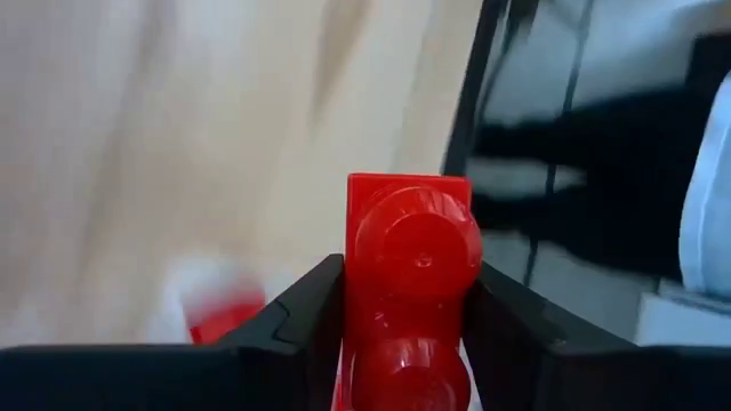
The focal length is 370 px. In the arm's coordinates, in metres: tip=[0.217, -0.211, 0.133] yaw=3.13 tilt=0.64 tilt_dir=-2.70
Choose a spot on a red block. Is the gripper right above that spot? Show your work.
Red block: at (408, 280)
Spot straight below the gripper: (255, 222)
Error right in the image ≈ -0.018 m (as if seen from straight overhead; perspective puts the point's pixel right of the landing spot)
Error up in the image ≈ 0.007 m (as if seen from straight overhead; perspective puts the point's pixel below the landing spot)
Image right, in the arm's axes = (cos(yaw), sin(yaw)) = (cos(3.13), sin(3.13)) = (-1.000, 0.012)
Image up, in the arm's axes = (-sin(yaw), cos(yaw)) = (-0.012, -1.000)
Move = error right × image right + error up × image up = -0.018 × (-1.000, 0.012) + 0.007 × (-0.012, -1.000) = (0.018, -0.007) m
New position = tip + move = (0.217, -0.211) + (0.018, -0.007) = (0.235, -0.218) m
Length of the move = √(0.018² + (-0.007)²) = 0.019 m
Lined up (within 0.02 m)? 0.019 < 0.02, so yes
